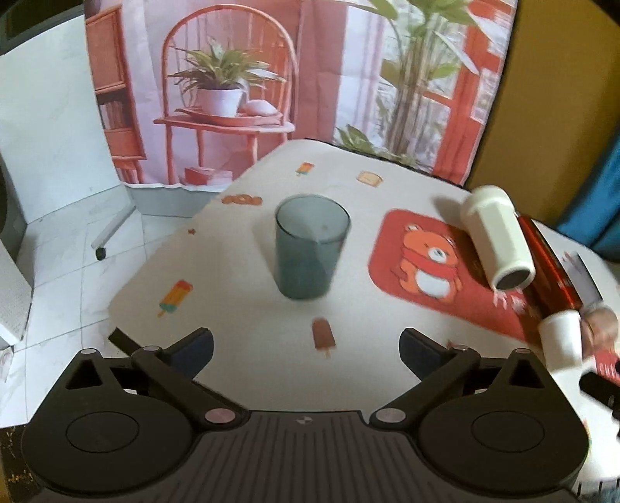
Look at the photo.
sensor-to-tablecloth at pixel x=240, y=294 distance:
304 millimetres
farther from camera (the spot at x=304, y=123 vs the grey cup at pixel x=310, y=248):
The spot at x=304, y=123
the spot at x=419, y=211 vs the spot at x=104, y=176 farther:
The spot at x=104, y=176
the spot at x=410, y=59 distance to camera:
512 millimetres
